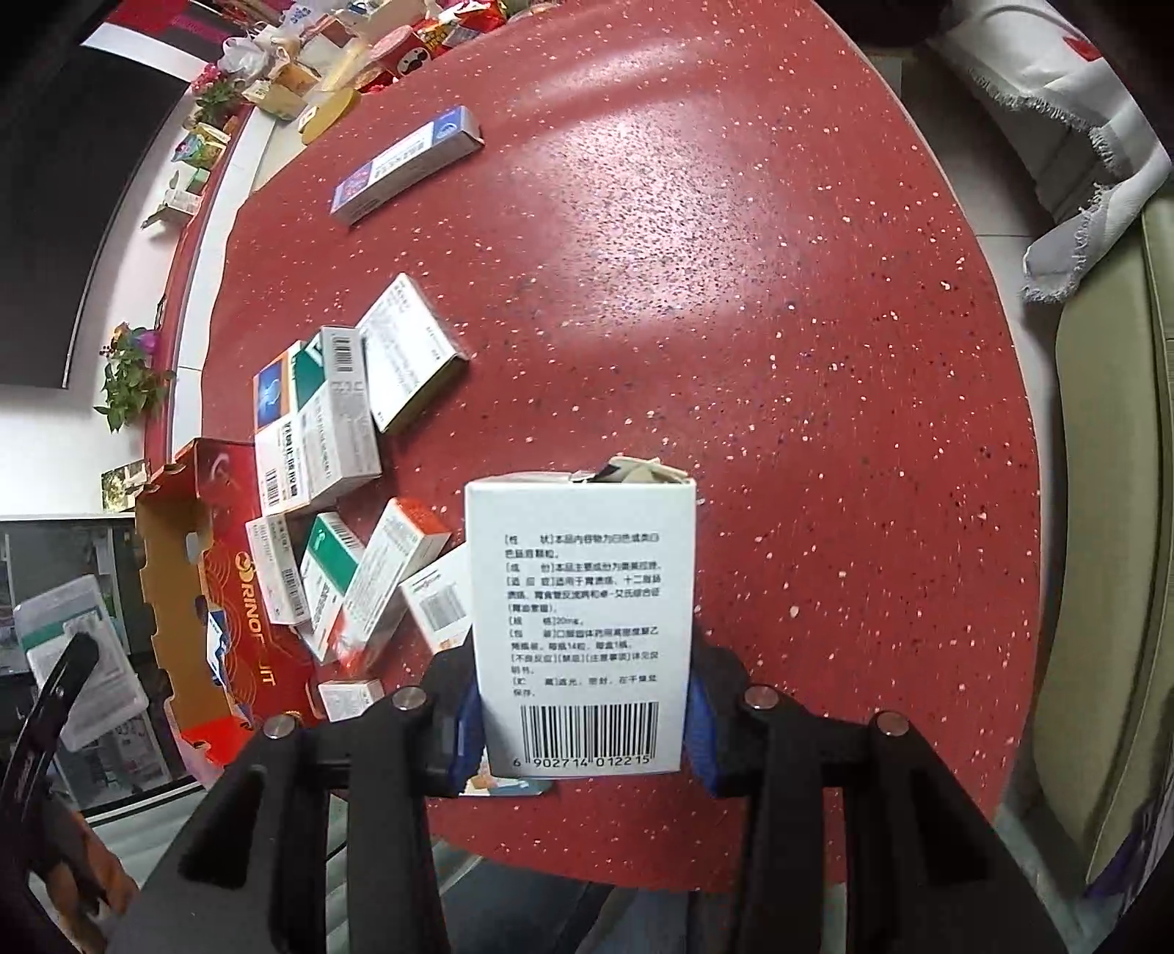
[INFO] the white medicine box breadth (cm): 4
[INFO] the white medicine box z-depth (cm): 9
